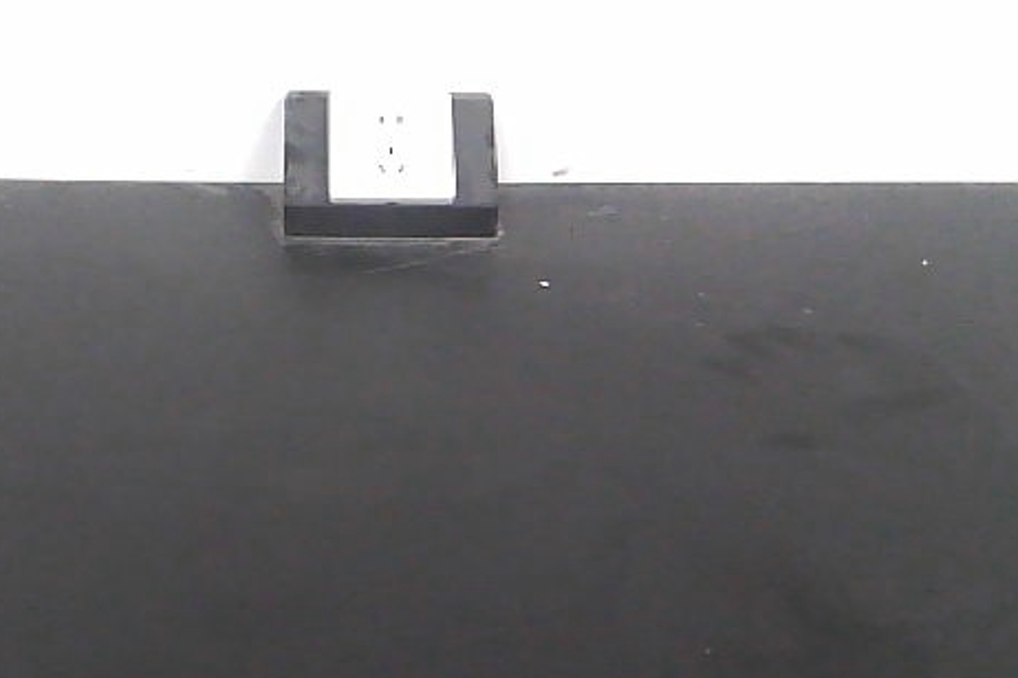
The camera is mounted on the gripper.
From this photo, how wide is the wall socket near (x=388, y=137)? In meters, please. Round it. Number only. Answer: 0.08
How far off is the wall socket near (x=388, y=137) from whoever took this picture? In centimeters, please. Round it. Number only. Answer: 73
